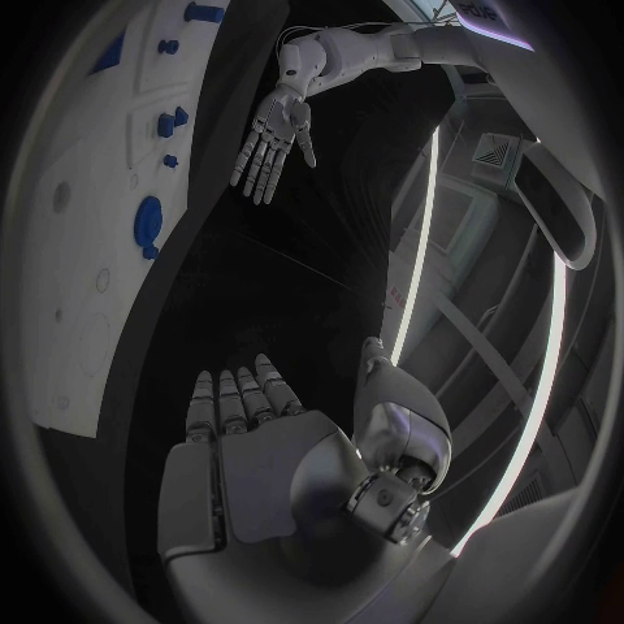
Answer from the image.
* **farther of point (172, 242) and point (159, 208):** point (172, 242)
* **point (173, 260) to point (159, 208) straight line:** 0.18 m
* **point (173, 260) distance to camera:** 0.35 m
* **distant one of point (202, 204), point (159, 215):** point (202, 204)
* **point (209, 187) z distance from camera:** 0.44 m
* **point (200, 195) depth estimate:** 0.39 m
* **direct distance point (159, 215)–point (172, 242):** 0.13 m
